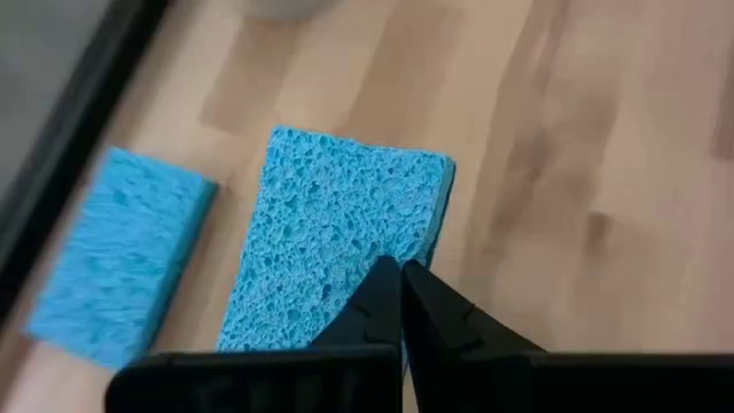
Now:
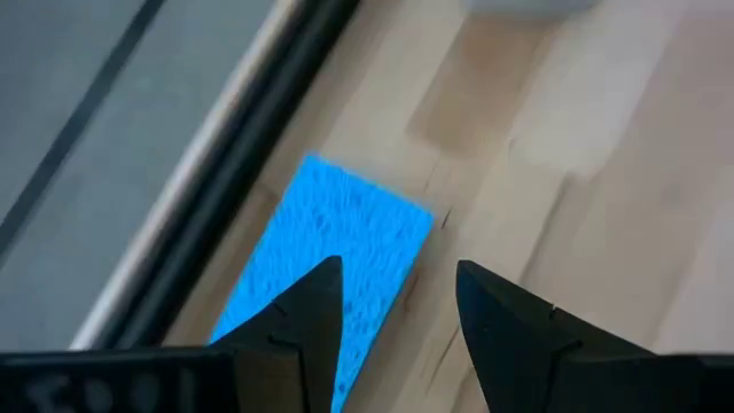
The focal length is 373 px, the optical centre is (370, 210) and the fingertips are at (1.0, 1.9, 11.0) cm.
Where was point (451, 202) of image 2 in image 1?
[232, 169]
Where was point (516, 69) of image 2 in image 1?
[280, 57]
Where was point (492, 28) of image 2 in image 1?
[262, 27]
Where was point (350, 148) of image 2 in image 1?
[154, 139]
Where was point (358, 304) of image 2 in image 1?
[150, 254]
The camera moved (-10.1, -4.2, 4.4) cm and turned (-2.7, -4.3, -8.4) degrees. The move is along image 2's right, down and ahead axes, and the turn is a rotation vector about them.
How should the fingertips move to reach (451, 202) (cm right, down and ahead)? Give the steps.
Match in image 1: (232, 169)
Lens distortion: small
Corrected for the turn = (232, 169) rotated by (2.7, 4.3, 8.4) degrees = (271, 135)
Shift in x = 271 − 451 = -180 px
Pixels from centre = 271 − 370 = -99 px
Depth = (focal length × move right − pixels from centre × move ahead) / shift = (373 × (-10.1) − (-99) × 4.4) / (-180) = (-3767.3 − (-435.6)) / (-180) = -3331.7 / (-180) = 18.5 cm
Right of the camera = (x − centre x) × depth / focal length = (451 − 370) × 18.5 / 373 = 4.0 cm
Down from the camera = (y − centre y) × depth / focal length = (202 − 210) × 18.5 / 373 = -0.4 cm
Offset = (right, down, depth) − fingertips = (4.0, -0.4, 18.5) − (1.0, 1.9, 11.0) = (3.0, -2.3, 7.5) cm
Would closing now pinch that exact spot? no
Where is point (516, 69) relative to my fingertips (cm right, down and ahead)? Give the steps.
Match in image 1: (280, 57)
Lens distortion: small
Corrected for the turn = (280, 57) rotated by (2.7, 4.3, 8.4) degrees = (332, 29)
Shift in x = 332 − 516 = -184 px
Pixels from centre = 332 − 370 = -38 px
Depth = (focal length × move right − pixels from centre × move ahead) / shift = (373 × (-10.1) − (-38) × 4.4) / (-184) = (-3767.3 − (-167.2)) / (-184) = -3600.1 / (-184) = 19.6 cm
Right of the camera ≈ 7.8 cm
Down from the camera ≈ -7.5 cm
Offset = (right, down, depth) − fingertips = (7.8, -7.5, 19.6) − (1.0, 1.9, 11.0) = (6.8, -9.4, 8.6) cm
Would closing now pinch that exact spot? no
